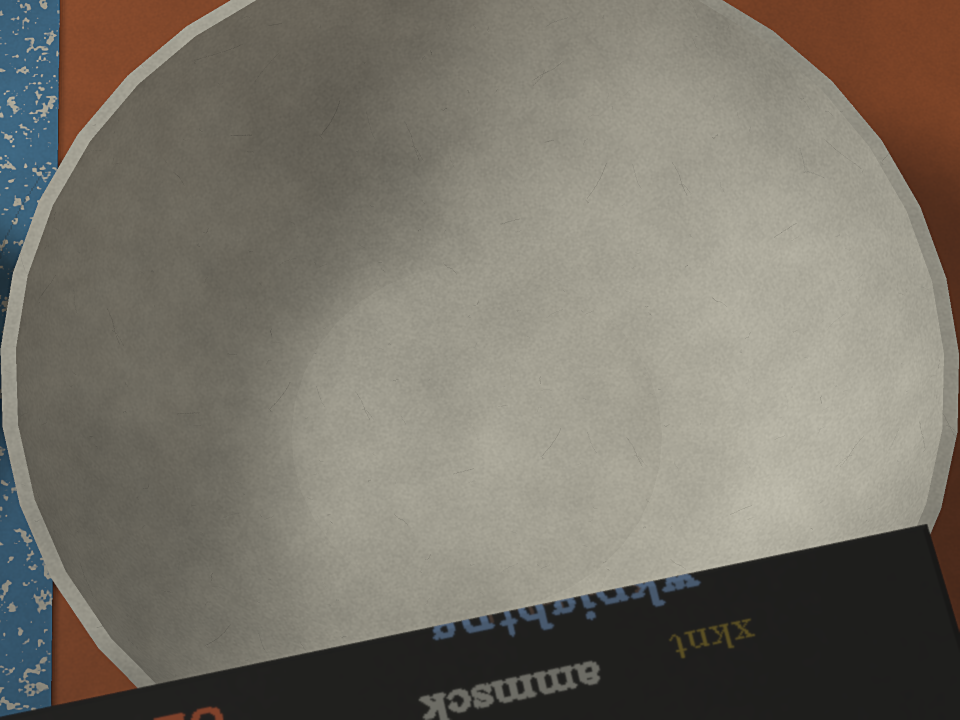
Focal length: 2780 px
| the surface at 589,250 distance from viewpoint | 61 centimetres |
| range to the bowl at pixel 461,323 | 60 centimetres |
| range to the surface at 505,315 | 60 centimetres |
